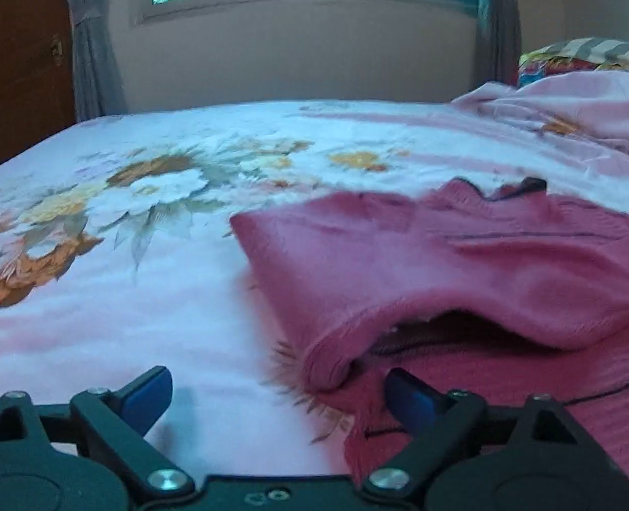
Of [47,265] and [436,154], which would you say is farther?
[436,154]

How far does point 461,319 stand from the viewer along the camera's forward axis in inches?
6.78

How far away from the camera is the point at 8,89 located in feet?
4.58

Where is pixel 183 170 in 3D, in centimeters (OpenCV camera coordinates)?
(-15.4, -10.3, 41.8)

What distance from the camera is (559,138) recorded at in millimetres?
573

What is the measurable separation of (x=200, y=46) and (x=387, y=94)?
84.6 centimetres

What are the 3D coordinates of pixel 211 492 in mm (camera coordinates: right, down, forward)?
(-17, 40, 53)

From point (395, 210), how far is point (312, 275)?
0.14m

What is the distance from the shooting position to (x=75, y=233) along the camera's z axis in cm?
28.2

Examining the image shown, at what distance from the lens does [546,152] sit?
0.52 metres

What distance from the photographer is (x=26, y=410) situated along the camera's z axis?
2.62 inches

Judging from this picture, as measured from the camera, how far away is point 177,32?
1.38 metres

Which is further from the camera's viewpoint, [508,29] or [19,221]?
[508,29]

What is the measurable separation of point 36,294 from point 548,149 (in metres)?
0.71

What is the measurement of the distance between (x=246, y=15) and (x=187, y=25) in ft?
0.87

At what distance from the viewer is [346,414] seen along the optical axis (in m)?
0.14

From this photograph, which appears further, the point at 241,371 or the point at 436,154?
the point at 436,154

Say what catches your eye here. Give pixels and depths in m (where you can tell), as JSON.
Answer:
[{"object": "flowered bed sheet", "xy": [128, 223], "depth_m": 0.292}, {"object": "patterned pillow", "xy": [592, 53]}, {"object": "dark pink knitted sweater", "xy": [481, 263], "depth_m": 0.217}, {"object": "pale pink blanket", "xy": [618, 111]}, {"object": "cuff", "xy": [330, 359], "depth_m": 0.136}, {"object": "brown door", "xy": [19, 41], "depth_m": 1.274}]
